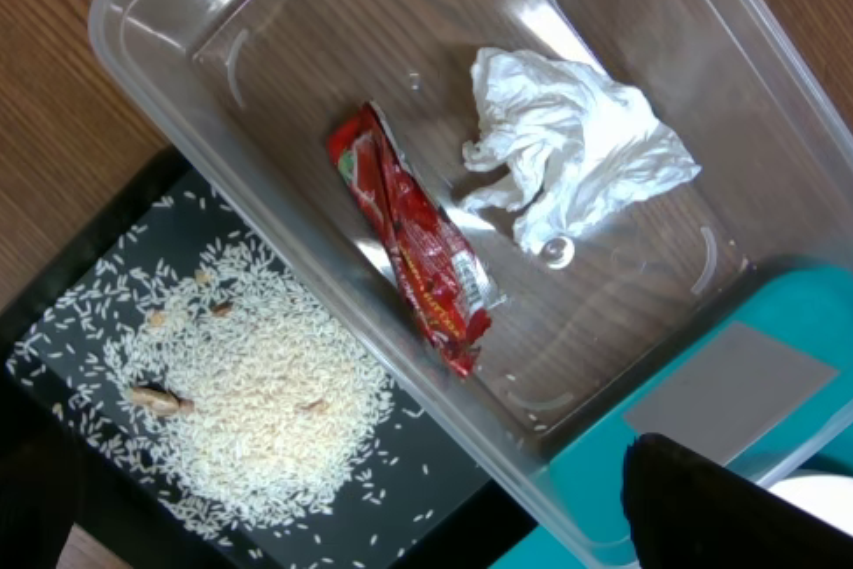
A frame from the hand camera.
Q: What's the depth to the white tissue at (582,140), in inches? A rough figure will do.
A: Approximately 10 inches.
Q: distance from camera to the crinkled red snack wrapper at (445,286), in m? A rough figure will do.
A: I'd estimate 0.29 meters.
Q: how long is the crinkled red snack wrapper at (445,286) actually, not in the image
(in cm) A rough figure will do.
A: I'd say 13 centimeters.
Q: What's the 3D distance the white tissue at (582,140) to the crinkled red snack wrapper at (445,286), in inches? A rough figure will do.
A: approx 4 inches
